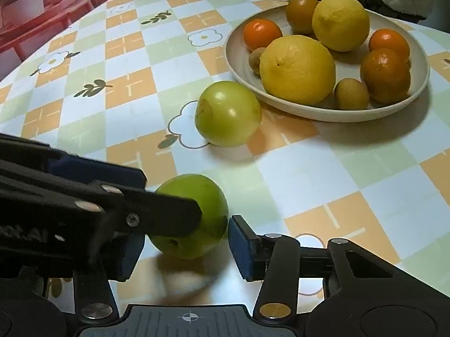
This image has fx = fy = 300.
Of the beige plate at pixel [347, 62] and the green fruit at pixel [228, 110], the one farther from the camera is the beige plate.
Of the orange at pixel [260, 31] and the small yellow fruit at pixel [341, 22], the one farther from the camera is the orange.
Going straight from the beige plate at pixel [347, 62] to the small yellow fruit at pixel [341, 22] covers 4.2 centimeters.
A gripper closing on the green fruit at pixel [228, 110] needs an opening of about 4.4 centimeters.
